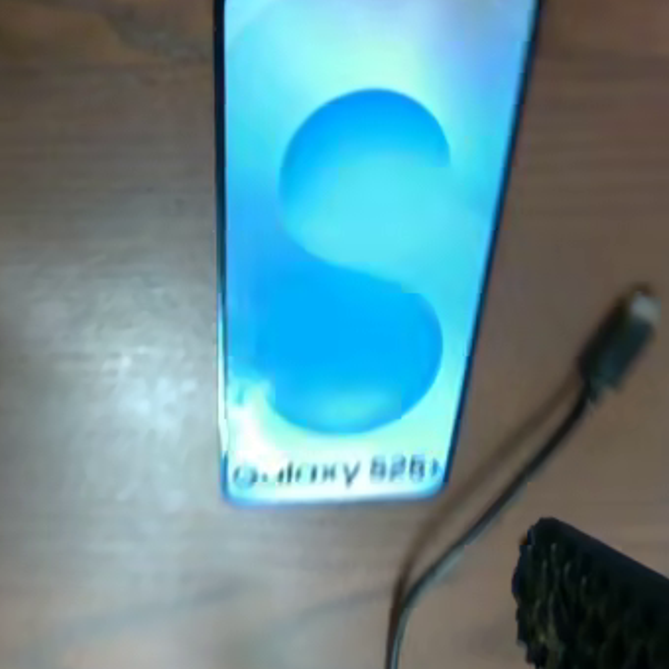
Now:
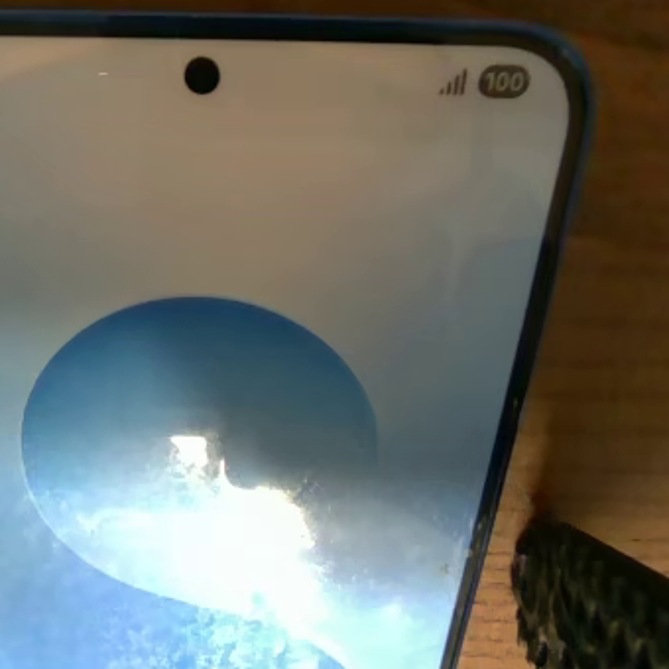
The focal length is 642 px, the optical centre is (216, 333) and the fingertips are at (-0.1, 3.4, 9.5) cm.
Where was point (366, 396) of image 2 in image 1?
[445, 138]
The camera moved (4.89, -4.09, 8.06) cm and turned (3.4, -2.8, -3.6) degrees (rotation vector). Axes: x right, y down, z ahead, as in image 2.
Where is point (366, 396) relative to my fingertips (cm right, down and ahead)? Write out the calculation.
Match in image 1: (445, 138)
Lens distortion: small
Without the rotation = (445, 138) rotated by (-3.4, 2.8, 3.6) degrees = (488, 191)
Disparity in y = 191 - 396 = -205 px
Pixels from centre = 191 - 333 = -142 px
Depth = (focal length · move down - pixels from centre · move ahead) / disparity = (642 · (-4.09) - (-142) · 8.06) / (-205) = (-2625.78 - (-1144.52)) / (-205) = -1481.26 / (-205) = 7.2 cm
Right of the camera = (x - centre x) · depth / focal length = (366 - 216) · 7.2 / 642 = 1.7 cm
Down from the camera = (y - centre y) · depth / focal length = (396 - 333) · 7.2 / 642 = 0.7 cm
Offset = (right, down, depth) - fingertips = (1.7, 0.7, 7.2) - (-0.1, 3.4, 9.5) = (1.8, -2.7, -2.3) cm
If I closed now, would that point be between the fingertips? no
